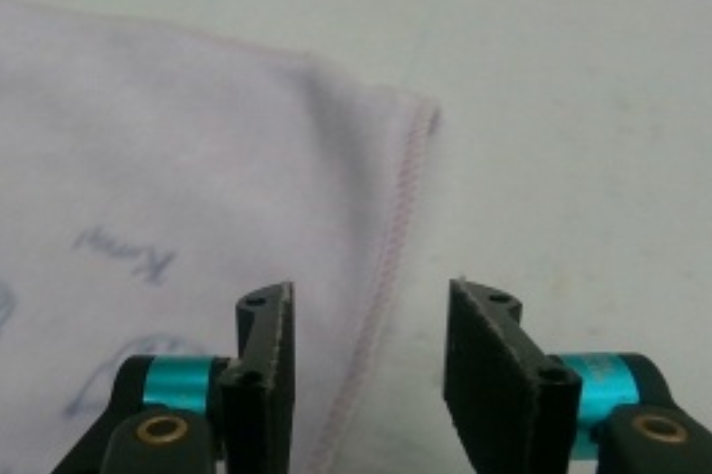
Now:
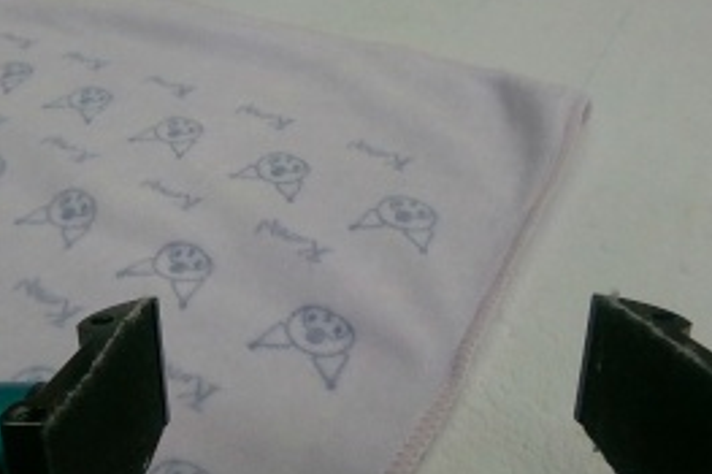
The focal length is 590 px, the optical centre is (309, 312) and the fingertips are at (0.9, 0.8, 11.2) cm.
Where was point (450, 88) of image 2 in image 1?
[235, 96]
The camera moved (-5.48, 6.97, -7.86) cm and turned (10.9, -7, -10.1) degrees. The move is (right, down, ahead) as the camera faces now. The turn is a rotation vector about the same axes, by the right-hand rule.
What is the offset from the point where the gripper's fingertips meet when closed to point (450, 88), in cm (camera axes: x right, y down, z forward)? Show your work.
Match in image 1: (235, 96)
Lens distortion: small
With the camera's turn undone = (235, 96) rotated by (-10.9, 7, 10.1) degrees = (336, 214)
Disparity in y = 214 − 88 = 126 px
Pixels from centre = 214 − 312 = -98 px
Depth = (focal length × move down − pixels from centre × move ahead) ÷ disparity = (590 × 6.97 − (-98) × (-7.86)) ÷ 126 = (4112.3 − 770.28) ÷ 126 = 3342.02 ÷ 126 = 26.5 cm
Right of the camera ≈ 6.4 cm
Down from the camera ≈ -10.2 cm
Offset = (right, down, depth) − fingertips = (6.4, -10.2, 26.5) − (0.9, 0.8, 11.2) = (5.5, -11.0, 15.3) cm
If I closed now, would that point be between the fingertips? no
